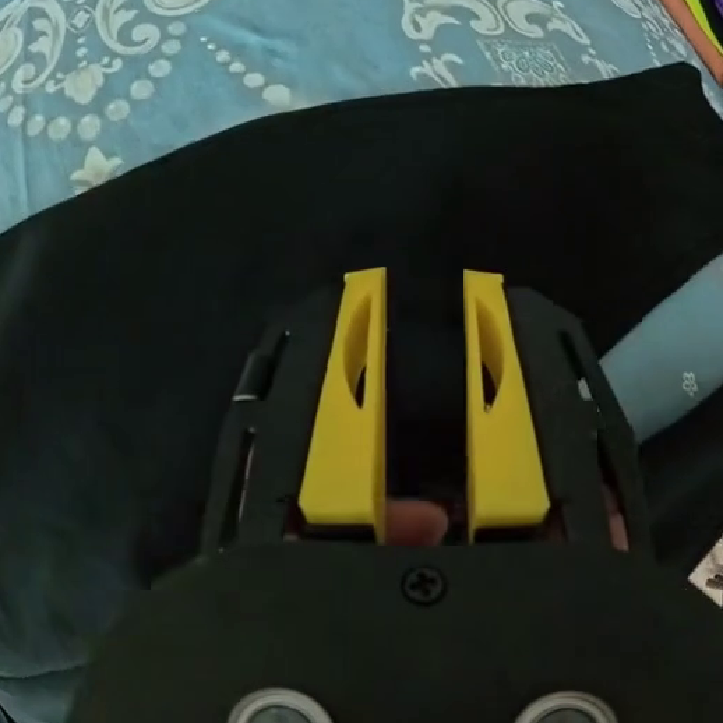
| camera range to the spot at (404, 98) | 0.28 m |
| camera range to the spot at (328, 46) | 0.27 m |
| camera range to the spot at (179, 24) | 0.25 m |
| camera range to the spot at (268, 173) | 0.25 m |
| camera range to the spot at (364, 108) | 0.27 m |
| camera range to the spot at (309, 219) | 0.26 m |
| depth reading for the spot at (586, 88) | 0.33 m |
